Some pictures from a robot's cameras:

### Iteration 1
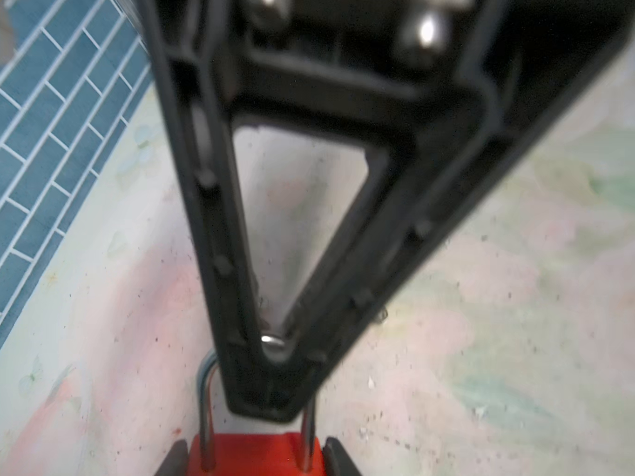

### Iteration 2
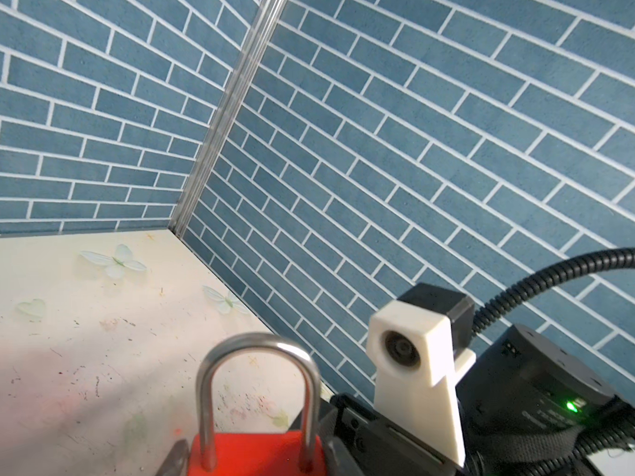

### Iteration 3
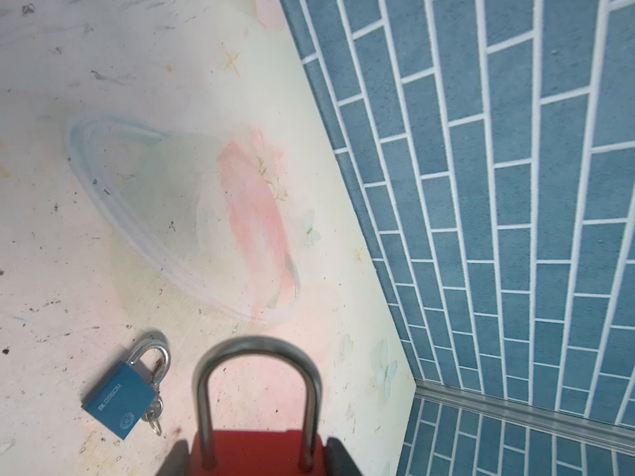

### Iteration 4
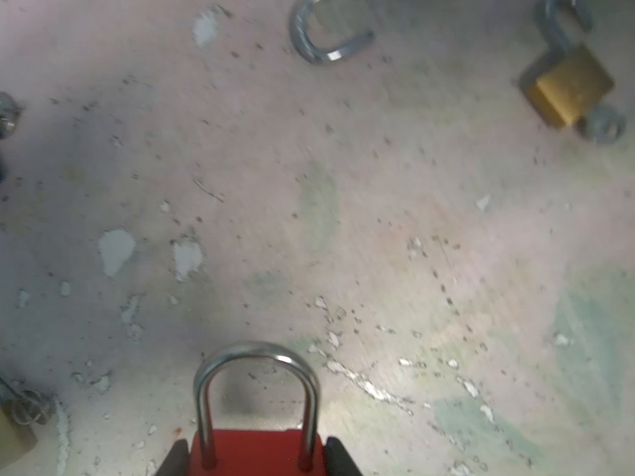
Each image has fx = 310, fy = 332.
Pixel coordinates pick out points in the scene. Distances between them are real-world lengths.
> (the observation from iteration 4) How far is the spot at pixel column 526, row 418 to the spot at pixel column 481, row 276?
0.060 meters.
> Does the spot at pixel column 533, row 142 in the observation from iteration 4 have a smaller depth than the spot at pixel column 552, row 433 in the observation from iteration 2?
Yes.
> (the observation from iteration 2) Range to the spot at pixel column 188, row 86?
0.625 meters.
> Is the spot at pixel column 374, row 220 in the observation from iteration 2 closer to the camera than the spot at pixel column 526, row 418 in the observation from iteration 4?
No.
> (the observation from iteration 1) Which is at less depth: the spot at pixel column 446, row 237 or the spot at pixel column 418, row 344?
The spot at pixel column 446, row 237.
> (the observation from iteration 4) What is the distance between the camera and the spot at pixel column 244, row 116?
0.139 meters.
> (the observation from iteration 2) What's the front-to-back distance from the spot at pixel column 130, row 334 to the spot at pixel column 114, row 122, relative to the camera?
0.092 meters.
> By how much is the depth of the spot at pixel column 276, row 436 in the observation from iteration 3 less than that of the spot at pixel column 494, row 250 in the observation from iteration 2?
0.513 meters.
